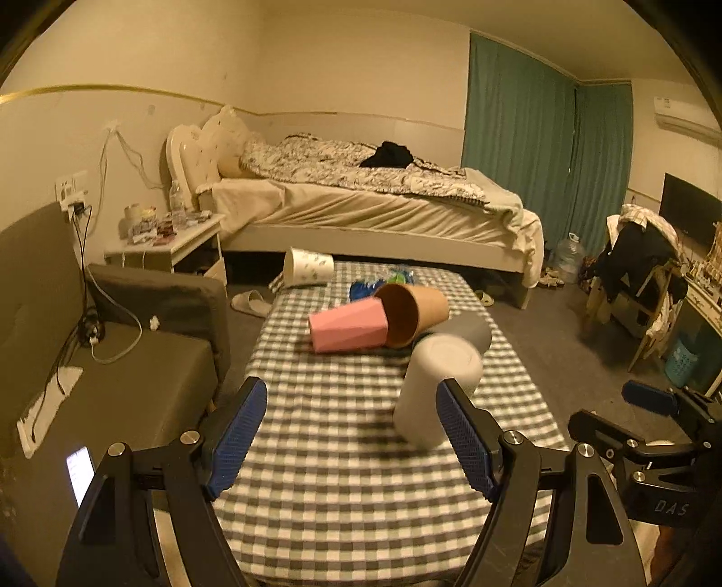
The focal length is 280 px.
If arms enter from the left and right edges of the photo and the nearer arm always does the grasp, should the left arm take the grey cup seen at (472, 328)? Format: JSON
Answer: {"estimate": "no"}
If the grey cup seen at (472, 328) shifted slightly right in the frame, would the horizontal distance between the grey cup seen at (472, 328) and the white patterned cup seen at (309, 267) shrink? Format: JSON
Answer: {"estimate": "no"}
